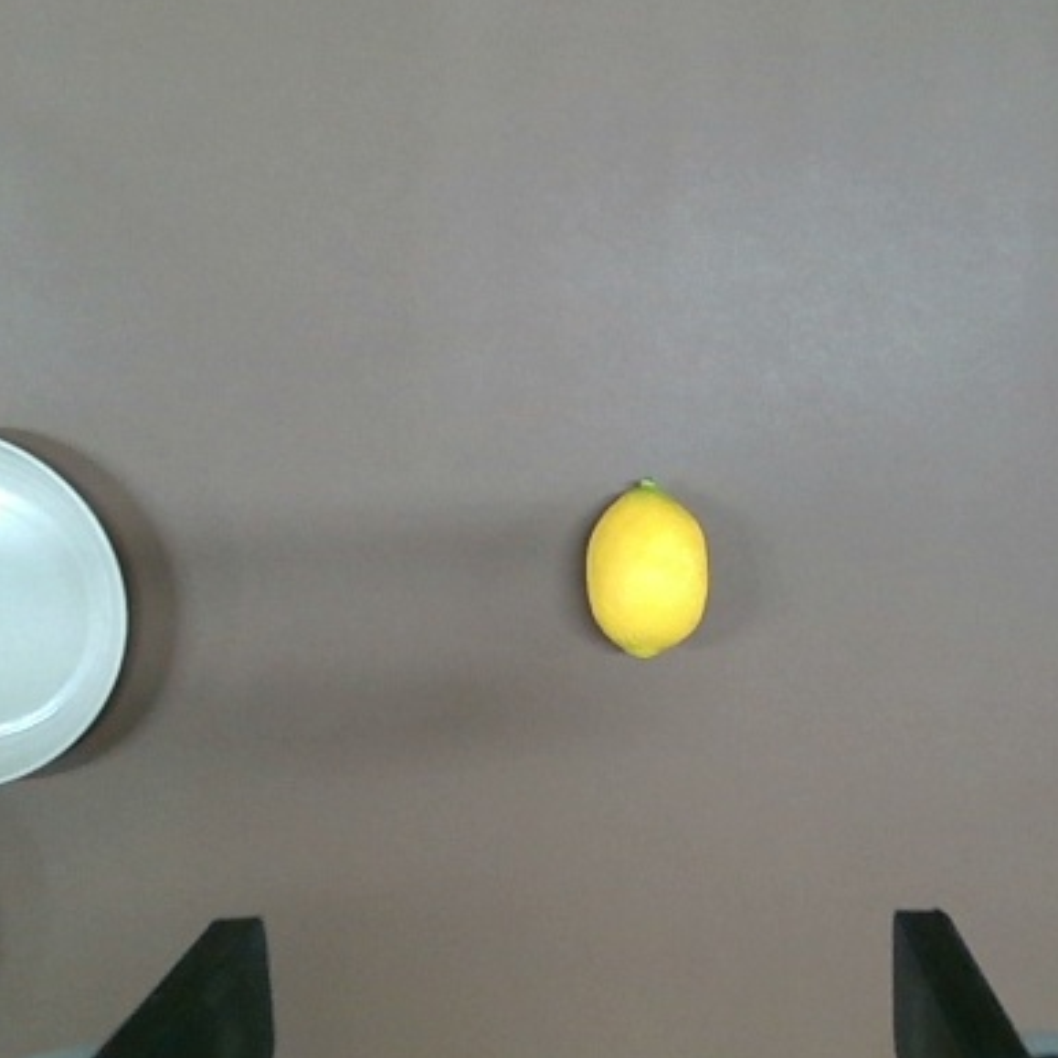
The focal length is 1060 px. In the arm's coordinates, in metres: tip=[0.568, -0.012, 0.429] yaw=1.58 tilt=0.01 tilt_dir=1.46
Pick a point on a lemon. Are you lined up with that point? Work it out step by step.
Lemon: pixel (650, 549)
Where the gripper would land: (614, 573)
Error right in the picture ~ 0.018 m
Error up in the picture ~ 0.012 m
Picture right, in the arm's axes = (cos(yaw), sin(yaw)) = (cos(1.58), sin(1.58)) = (-0.009, 1.000)
Picture up, in the arm's axes = (-sin(yaw), cos(yaw)) = (-1.000, -0.009)
Move = error right * picture right + error up * picture up = 0.018 * (-0.009, 1.000) + 0.012 * (-1.000, -0.009) = (-0.012, 0.018) m
Target = tip + move = (0.568, -0.012) + (-0.012, 0.018) = (0.556, 0.006) m
Length of the move = sqrt((-0.012)**2 + 0.018**2) = 0.022 m
Lined up (within 0.02 m)? 0.022 >= 0.02, so no
